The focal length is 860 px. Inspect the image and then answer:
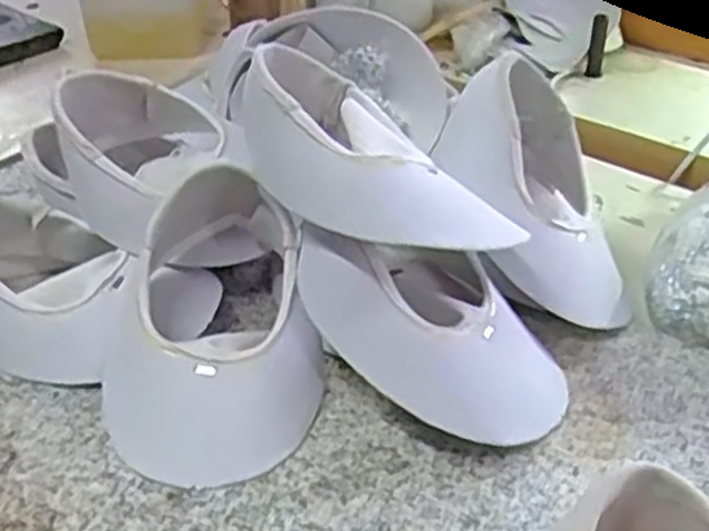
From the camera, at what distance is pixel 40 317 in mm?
449

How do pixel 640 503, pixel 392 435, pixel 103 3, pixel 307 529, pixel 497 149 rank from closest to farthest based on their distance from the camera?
pixel 640 503
pixel 307 529
pixel 392 435
pixel 497 149
pixel 103 3

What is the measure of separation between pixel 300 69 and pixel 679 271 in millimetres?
238

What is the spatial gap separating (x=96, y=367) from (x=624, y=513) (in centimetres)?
26.1

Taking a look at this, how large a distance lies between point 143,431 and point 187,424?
24mm

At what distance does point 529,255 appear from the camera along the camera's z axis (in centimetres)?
44.9

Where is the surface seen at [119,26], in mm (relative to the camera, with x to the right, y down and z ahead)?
(-214, -218, 788)

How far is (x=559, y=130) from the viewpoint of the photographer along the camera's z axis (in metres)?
0.512

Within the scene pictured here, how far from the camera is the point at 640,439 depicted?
407 mm

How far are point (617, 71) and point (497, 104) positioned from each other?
396 millimetres

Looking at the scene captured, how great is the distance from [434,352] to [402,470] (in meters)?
0.056

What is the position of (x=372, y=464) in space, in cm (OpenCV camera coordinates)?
(0.8, 9.2, 39.6)

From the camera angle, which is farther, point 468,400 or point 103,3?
point 103,3

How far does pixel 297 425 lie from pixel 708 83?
1.824 feet

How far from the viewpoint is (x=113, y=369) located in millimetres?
430

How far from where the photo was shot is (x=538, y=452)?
1.312ft

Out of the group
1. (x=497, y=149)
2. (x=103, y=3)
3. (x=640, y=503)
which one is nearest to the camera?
(x=640, y=503)

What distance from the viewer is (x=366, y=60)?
513 mm

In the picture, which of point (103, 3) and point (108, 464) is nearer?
point (108, 464)

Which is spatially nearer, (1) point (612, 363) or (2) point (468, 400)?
(2) point (468, 400)

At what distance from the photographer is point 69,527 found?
36.9 centimetres

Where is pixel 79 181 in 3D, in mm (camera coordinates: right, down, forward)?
(-159, -49, 501)

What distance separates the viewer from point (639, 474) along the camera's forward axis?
0.318m
